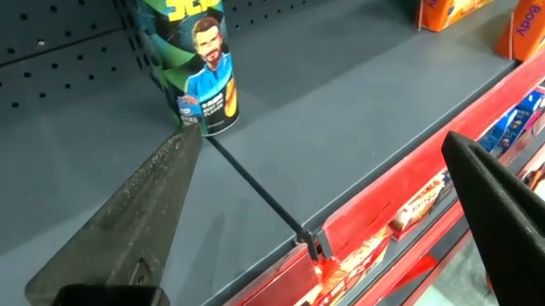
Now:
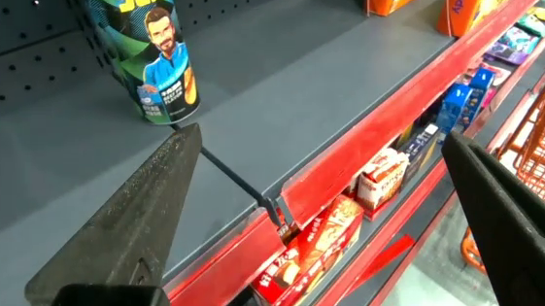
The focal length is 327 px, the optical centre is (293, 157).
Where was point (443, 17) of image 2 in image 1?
[505, 39]
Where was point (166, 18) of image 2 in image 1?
[215, 28]
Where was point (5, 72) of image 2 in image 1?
[47, 70]
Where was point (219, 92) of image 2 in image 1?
[258, 104]
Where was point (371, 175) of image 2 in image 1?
hidden
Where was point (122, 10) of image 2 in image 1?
[171, 19]
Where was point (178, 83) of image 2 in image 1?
[219, 95]
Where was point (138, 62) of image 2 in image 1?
[181, 72]
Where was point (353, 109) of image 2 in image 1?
[402, 135]
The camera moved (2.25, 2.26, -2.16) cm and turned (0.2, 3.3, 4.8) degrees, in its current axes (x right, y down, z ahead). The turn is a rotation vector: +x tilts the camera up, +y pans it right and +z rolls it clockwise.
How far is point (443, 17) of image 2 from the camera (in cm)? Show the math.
In image 1: (505, 39)
Lens distortion: small
With the camera's turn undone = (505, 39) rotated by (-0.2, -3.3, -4.8) degrees = (469, 28)
Parallax in x = 469 - 443 = 26 px
Pixels from centre = 469 - 293 = 176 px
Depth = (focal length × move right - pixels from centre × move ahead) / parallax = (327 × 2.25 - 176 × (-2.16)) / 26 = (735.75 - (-380.16)) / 26 = 1115.91 / 26 = 42.9 cm
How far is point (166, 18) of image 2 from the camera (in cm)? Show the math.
In image 1: (215, 28)
Lens distortion: small
With the camera's turn undone = (215, 28) rotated by (-0.2, -3.3, -4.8) degrees = (184, 35)
Parallax in x = 184 - 166 = 18 px
Pixels from centre = 184 - 293 = -109 px
Depth = (focal length × move right - pixels from centre × move ahead) / parallax = (327 × 2.25 - (-109) × (-2.16)) / 18 = (735.75 - 235.44) / 18 = 500.31 / 18 = 27.8 cm
